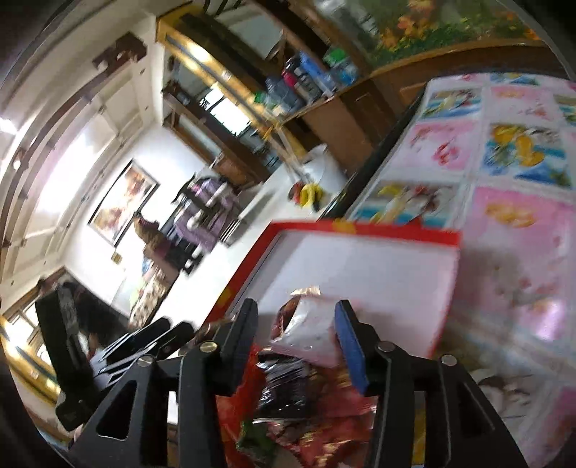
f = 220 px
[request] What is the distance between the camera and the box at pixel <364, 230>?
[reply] Its depth is about 0.7 feet.
